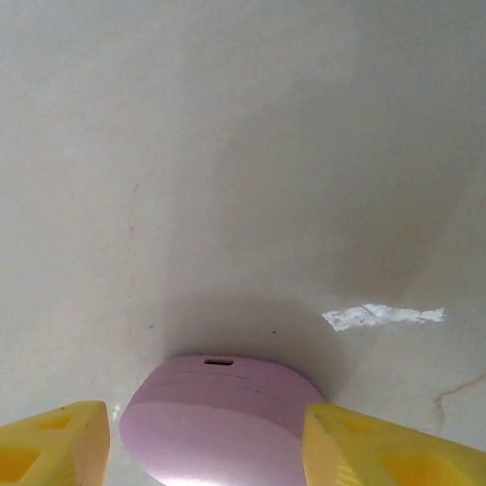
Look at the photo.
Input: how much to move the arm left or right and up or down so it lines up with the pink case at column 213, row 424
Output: right by 0.1 inches, down by 0.6 inches
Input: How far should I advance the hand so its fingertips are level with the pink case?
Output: 0.5 inches
